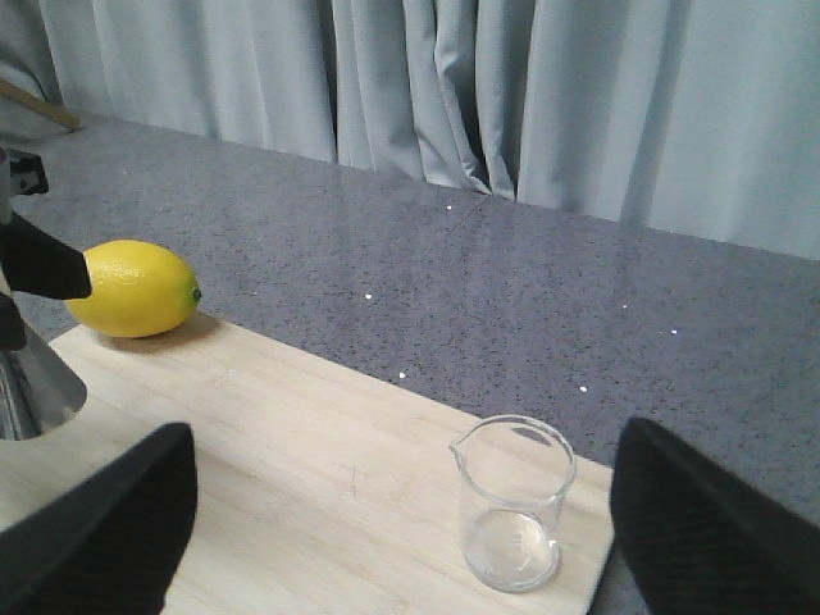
> Does the TCP fall short of the lemon @ column 146, row 294 after 0.1 meters along its heading?
Yes
> does the tool need to go right to center on the lemon @ column 146, row 294
No
